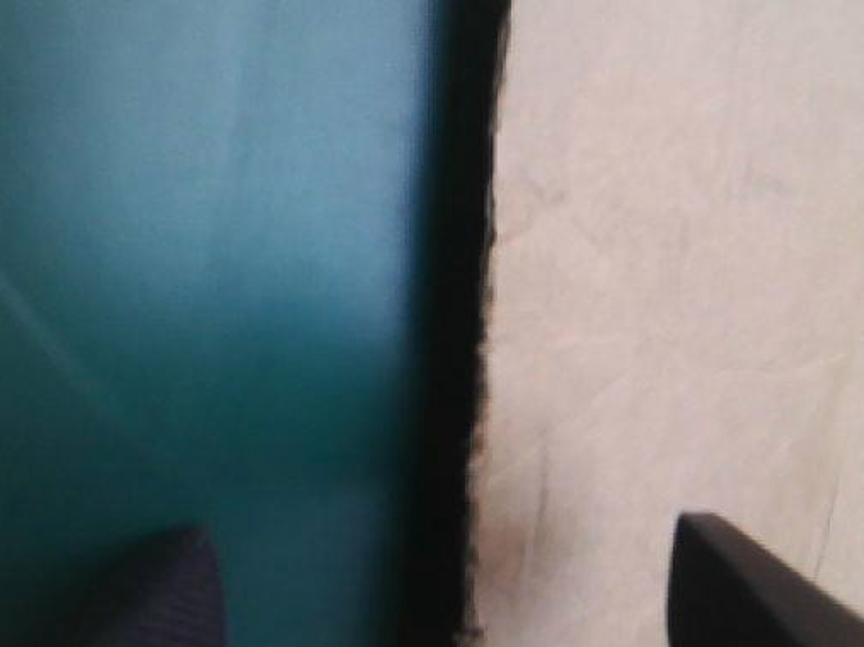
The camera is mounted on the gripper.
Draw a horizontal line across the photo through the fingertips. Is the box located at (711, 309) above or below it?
The box located at (711, 309) appears above the fingertips in the photo.

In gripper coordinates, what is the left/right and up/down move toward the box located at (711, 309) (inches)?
The alignment correction needed for the box located at (711, 309) in the tool frame is 2 in to the right and 1 in up.

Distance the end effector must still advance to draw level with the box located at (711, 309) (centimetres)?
About 5 cm along the axis.

